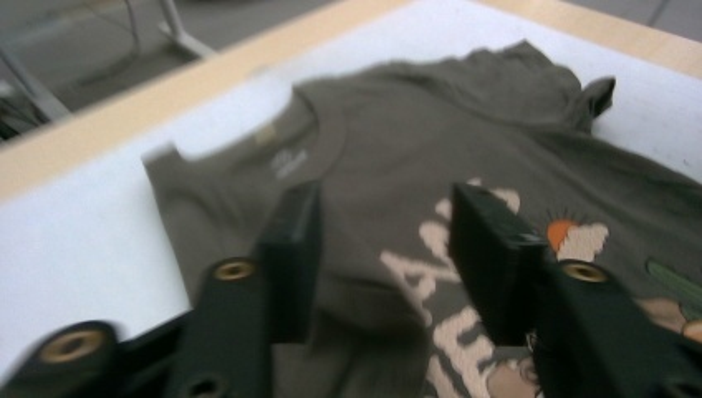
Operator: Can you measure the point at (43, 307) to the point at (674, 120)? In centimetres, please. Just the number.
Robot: 41.2
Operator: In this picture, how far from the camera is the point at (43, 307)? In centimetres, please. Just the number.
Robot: 17.7
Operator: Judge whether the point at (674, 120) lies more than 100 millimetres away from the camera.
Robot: Yes.
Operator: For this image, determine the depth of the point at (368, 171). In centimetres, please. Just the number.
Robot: 23.0
